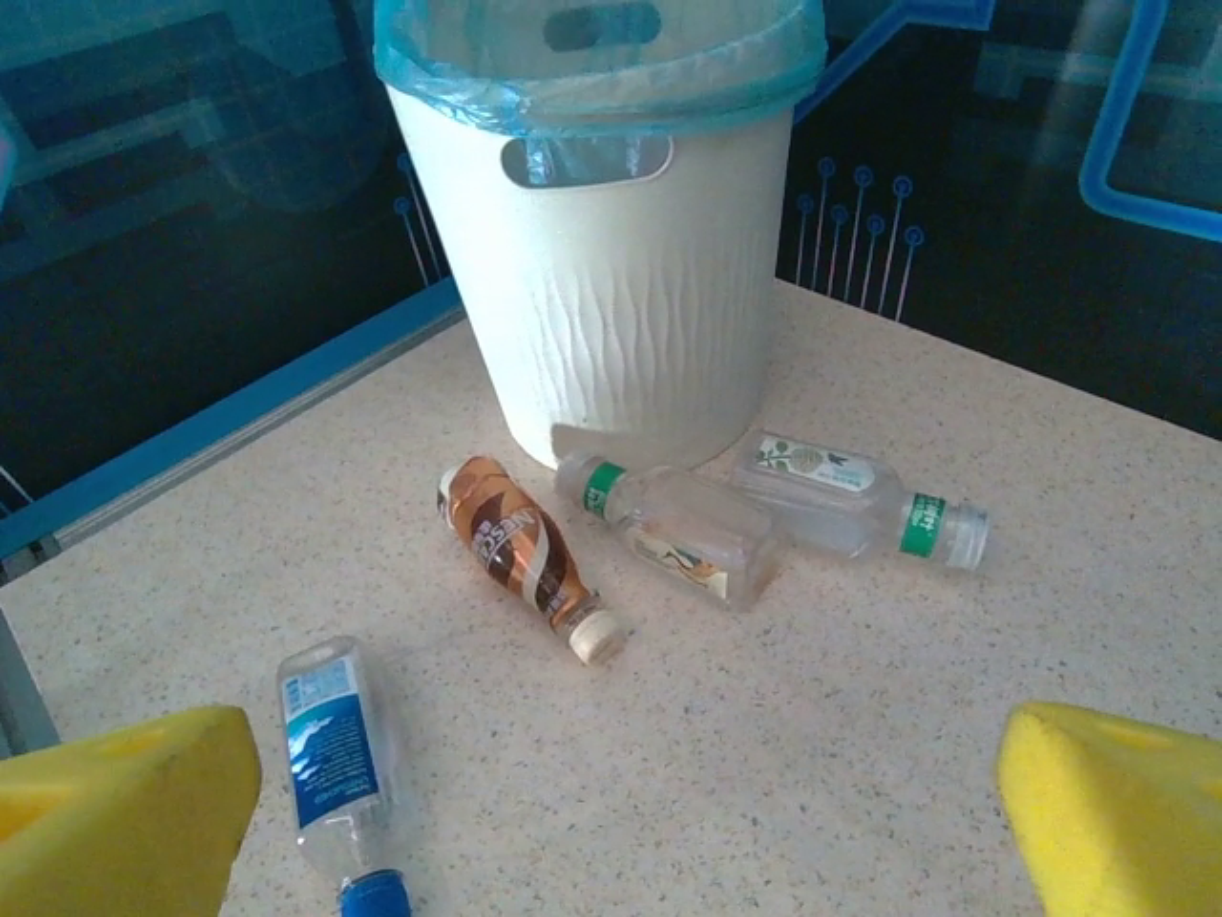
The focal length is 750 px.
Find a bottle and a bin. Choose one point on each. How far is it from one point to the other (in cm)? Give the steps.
Bottle: pixel (340, 740), depth ≈ 38.6 cm
Bin: pixel (600, 144), depth ≈ 37.9 cm
Difference in the image plane ≈ 33.5 cm
Depth difference = 38.6 - 37.9 = 0.7 cm
Total distance = sqrt(difference in the image plane^2 + depth difference^2) = sqrt(33.5^2 + 0.7^2) = 33.5 cm
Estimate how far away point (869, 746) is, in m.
0.412
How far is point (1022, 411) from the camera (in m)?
0.590
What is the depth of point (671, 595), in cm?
49.8
